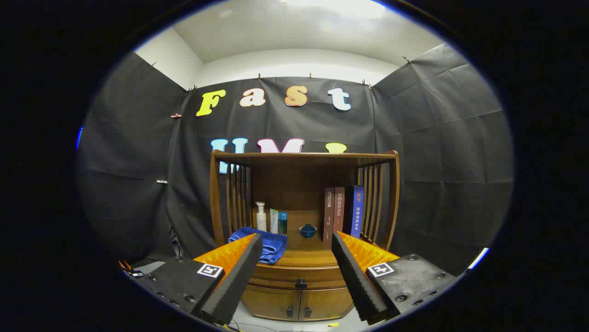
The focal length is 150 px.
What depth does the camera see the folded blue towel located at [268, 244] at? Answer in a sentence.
The camera is 43.4 cm from the folded blue towel located at [268, 244].
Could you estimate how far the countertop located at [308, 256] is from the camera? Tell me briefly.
About 44.5 cm.
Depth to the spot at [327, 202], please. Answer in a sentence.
I'd say 56.4 cm.
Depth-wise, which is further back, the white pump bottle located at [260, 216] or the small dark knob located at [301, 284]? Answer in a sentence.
It's the white pump bottle.
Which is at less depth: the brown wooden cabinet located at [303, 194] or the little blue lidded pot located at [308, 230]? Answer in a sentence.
The little blue lidded pot is closest.
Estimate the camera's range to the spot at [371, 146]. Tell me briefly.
111.8 cm from the camera.
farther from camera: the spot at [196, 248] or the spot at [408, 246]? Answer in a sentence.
The spot at [196, 248], it's more distant.
